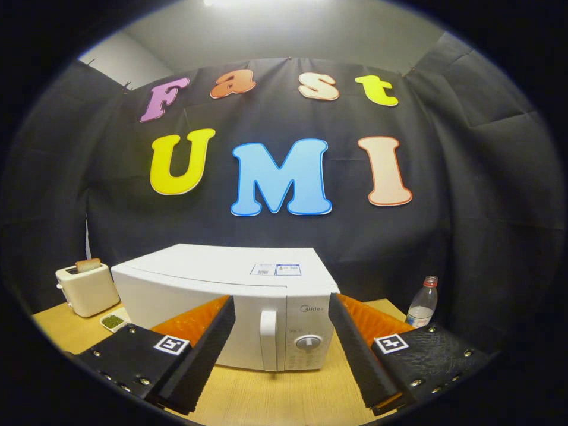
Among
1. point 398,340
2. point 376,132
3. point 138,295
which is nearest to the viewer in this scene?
point 398,340

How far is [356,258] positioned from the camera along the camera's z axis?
1.873 ft

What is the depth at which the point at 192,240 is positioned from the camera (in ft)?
2.116

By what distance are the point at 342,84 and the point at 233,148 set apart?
60.7 cm

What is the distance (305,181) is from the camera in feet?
2.087

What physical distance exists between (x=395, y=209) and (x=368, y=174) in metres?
0.160

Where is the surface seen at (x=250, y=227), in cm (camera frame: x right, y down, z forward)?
(-11.3, 5.5, 64.8)

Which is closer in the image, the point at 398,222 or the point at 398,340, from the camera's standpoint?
the point at 398,340

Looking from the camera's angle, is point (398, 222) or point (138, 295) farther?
point (398, 222)

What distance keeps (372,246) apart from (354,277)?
5.02 inches

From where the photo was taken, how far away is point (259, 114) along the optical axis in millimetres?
671

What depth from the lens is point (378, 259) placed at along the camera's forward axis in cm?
55.9

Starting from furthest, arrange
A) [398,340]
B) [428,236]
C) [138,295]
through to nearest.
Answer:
[428,236], [138,295], [398,340]

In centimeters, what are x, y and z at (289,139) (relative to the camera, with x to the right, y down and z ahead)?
(2.0, -30.3, 65.2)

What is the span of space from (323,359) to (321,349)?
0.036m

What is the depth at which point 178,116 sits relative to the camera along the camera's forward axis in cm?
68.3

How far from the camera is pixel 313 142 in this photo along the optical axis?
64.1 centimetres

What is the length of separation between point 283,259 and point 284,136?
0.507 meters

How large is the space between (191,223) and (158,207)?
0.551ft

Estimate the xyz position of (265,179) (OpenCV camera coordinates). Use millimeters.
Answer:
(-63, -130, 649)

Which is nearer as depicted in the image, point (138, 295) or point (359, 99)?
point (138, 295)

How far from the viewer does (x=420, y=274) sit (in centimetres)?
51.2

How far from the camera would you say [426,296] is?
26.1 cm
